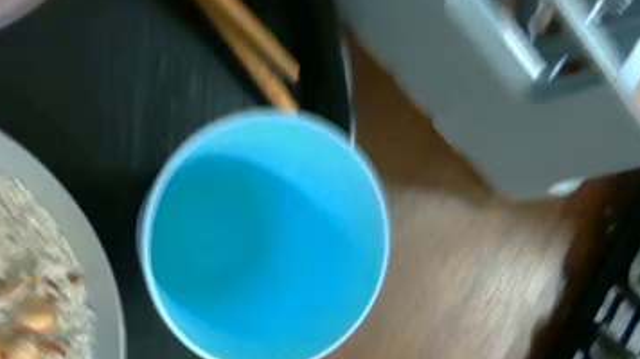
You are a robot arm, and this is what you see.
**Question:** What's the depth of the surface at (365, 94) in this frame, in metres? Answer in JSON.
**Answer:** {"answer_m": 0.292}

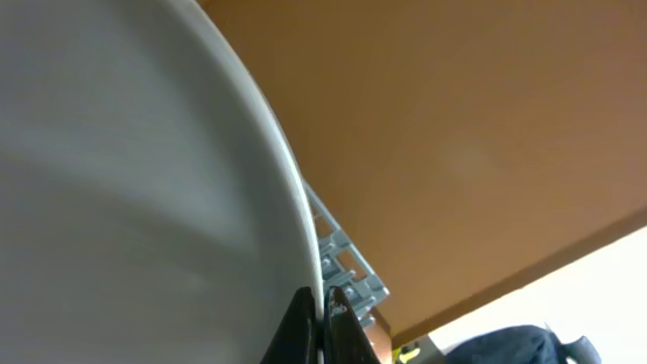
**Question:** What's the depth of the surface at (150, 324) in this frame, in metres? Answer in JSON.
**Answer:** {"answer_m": 0.134}

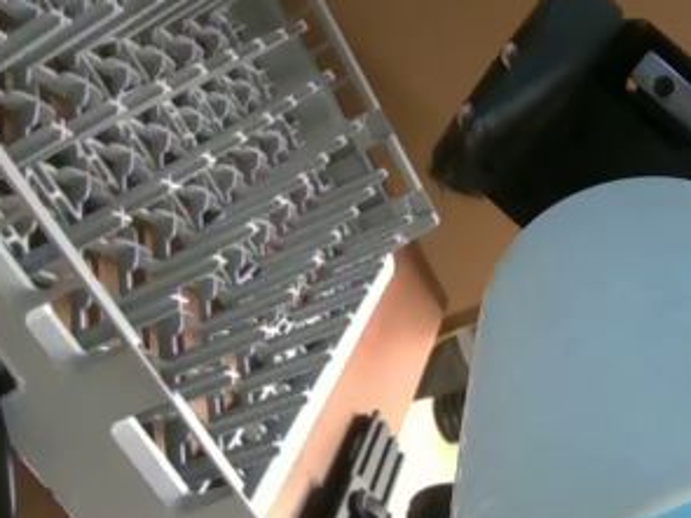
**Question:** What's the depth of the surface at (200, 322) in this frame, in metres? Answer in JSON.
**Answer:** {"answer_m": 0.573}

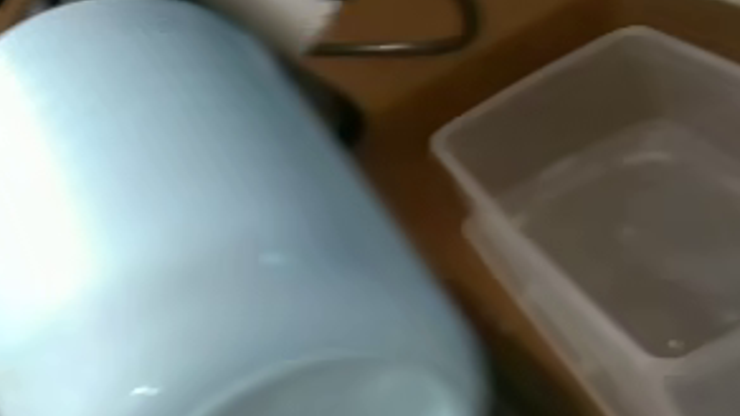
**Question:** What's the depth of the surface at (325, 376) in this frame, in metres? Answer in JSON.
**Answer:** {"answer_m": 0.101}

